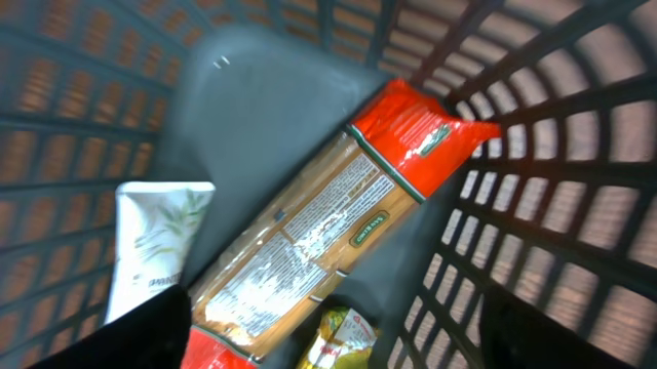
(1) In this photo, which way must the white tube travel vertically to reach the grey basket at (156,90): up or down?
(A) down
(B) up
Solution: B
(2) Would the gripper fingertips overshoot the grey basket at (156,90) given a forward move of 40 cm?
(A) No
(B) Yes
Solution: B
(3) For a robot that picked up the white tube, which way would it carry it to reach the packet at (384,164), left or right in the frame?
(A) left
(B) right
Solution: B
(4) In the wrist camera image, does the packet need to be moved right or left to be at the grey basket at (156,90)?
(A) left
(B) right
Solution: A
